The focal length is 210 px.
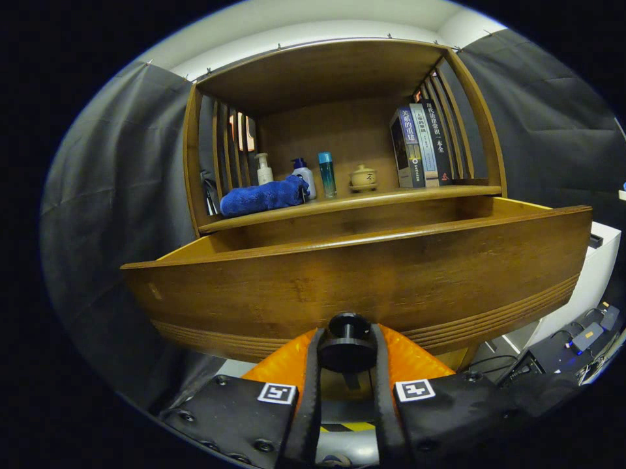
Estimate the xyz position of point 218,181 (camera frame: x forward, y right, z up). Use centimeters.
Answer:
(45.1, -22.4, 14.1)

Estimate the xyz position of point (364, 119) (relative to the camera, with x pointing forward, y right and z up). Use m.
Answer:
(0.596, 0.153, 0.441)

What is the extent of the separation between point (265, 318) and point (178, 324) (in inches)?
5.11

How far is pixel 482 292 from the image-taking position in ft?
0.405

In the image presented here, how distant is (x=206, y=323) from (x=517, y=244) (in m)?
0.290

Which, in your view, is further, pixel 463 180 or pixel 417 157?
pixel 417 157

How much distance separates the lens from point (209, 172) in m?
1.152

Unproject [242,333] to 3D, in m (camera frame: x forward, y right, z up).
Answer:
(0.171, -0.069, -0.103)

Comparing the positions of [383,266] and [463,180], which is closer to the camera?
[383,266]

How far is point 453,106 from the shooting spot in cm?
32.0

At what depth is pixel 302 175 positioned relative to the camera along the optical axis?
607 millimetres

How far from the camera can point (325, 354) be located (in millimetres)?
107

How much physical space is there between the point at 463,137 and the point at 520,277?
390 millimetres

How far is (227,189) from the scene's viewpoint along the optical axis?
49.5cm

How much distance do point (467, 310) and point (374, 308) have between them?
81 mm

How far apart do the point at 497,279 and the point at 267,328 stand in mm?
198

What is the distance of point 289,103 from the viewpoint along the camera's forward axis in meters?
0.584

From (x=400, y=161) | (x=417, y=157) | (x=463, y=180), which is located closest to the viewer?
(x=463, y=180)

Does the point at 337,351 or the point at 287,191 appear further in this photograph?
the point at 287,191

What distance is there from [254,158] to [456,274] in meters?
0.671

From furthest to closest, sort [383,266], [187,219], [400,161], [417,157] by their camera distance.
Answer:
[187,219]
[400,161]
[417,157]
[383,266]

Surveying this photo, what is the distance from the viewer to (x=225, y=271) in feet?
0.503

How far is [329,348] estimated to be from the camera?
0.107 metres
